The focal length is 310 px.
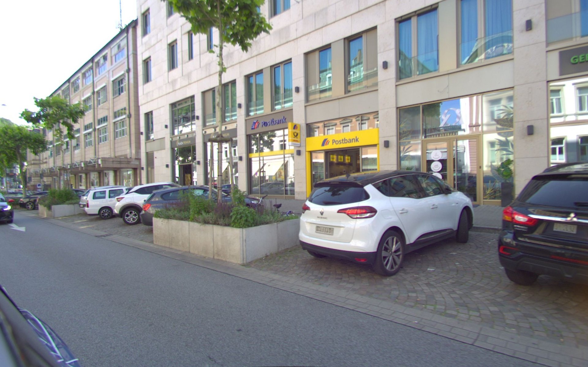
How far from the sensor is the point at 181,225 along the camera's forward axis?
736 cm

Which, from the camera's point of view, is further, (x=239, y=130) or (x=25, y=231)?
(x=239, y=130)

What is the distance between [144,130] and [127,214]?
1946 cm

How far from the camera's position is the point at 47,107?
17.7 m

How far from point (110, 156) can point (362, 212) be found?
36645 millimetres

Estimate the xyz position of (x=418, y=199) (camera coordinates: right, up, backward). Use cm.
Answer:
(230, -29, -543)

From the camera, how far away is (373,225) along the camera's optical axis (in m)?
4.61

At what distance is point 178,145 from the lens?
25230 millimetres

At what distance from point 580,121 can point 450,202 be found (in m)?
6.89

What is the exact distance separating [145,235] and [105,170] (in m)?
27.7

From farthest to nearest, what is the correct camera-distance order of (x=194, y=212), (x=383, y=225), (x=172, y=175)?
1. (x=172, y=175)
2. (x=194, y=212)
3. (x=383, y=225)

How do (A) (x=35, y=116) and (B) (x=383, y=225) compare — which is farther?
(A) (x=35, y=116)

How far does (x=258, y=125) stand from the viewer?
60.9 feet

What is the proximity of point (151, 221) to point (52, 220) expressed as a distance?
1026 centimetres

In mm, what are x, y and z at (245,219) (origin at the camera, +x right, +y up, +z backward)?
(-872, -705, -6020)

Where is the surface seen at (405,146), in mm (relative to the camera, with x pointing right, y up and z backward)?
(4866, 1487, -12834)

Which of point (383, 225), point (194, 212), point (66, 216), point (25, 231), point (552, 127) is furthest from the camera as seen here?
point (66, 216)

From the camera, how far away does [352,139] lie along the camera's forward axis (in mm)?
14173

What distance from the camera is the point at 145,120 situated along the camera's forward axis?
29.3m

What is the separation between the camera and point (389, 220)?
4749mm

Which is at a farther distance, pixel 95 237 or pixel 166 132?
pixel 166 132

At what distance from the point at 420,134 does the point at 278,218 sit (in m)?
8.43

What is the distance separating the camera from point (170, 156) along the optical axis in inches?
1020
